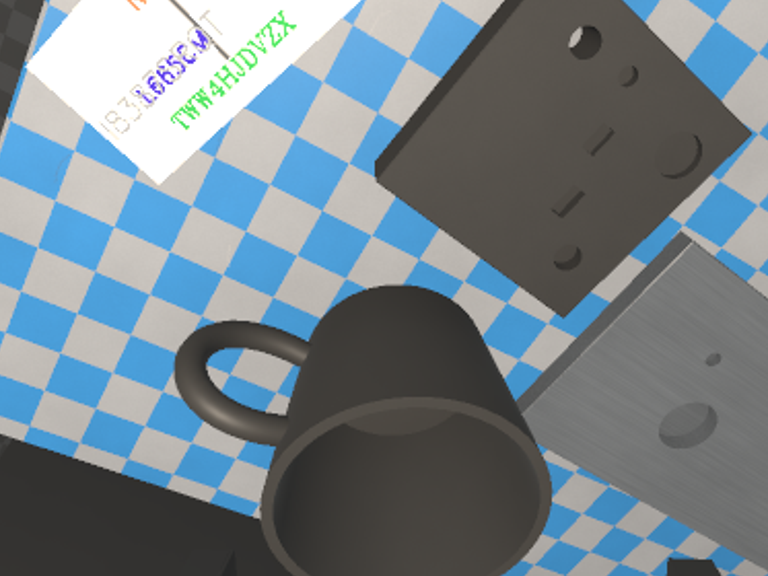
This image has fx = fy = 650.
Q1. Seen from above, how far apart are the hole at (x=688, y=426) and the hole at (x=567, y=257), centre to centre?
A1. 4.5in

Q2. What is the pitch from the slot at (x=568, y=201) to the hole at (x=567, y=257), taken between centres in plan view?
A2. 0.9in

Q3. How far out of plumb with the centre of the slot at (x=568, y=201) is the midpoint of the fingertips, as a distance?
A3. 3.1in

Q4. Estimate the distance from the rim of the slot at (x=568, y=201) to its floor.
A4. 0.2in

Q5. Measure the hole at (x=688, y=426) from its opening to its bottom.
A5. 0.3in

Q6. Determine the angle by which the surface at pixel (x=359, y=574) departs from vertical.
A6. 5°

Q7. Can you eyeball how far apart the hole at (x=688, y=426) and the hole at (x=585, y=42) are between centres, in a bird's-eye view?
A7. 7.0in

